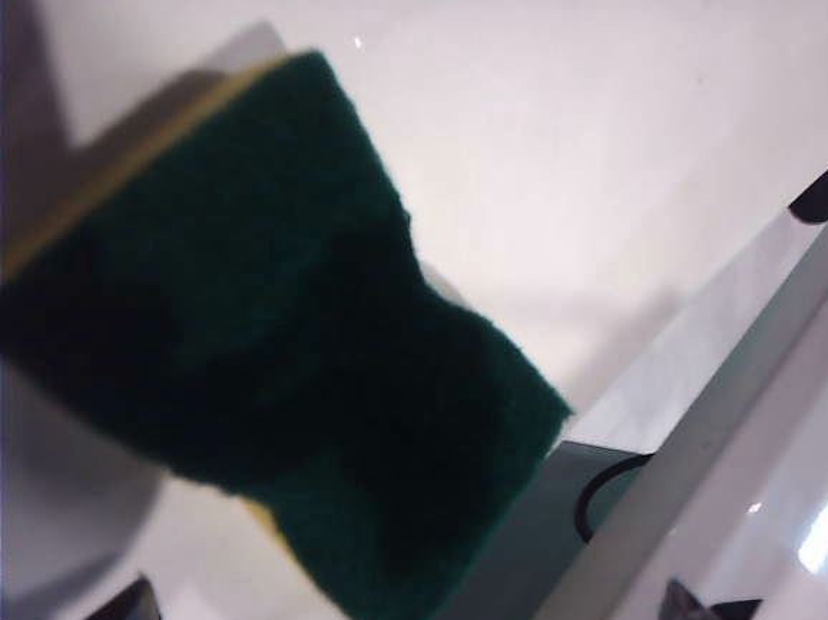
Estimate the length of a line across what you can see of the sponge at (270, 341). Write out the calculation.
Physical size ≈ 10.2 cm
Opposite edges: (135, 174), (460, 576)
Apparent size = sqrt((460 - 135)^2 + (576 - 174)^2) = 517 px
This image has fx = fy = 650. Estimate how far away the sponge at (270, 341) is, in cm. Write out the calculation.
Depth = focal length * physical size / apparent size = 650 * 10.2 / 517 = 12.8 cm
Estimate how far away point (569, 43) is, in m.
0.193
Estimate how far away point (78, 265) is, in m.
0.099
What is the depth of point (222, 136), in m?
0.110
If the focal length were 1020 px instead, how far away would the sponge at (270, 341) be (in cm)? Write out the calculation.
Depth = focal length * physical size / apparent size = 1020 * 10.2 / 517 = 20.1 cm
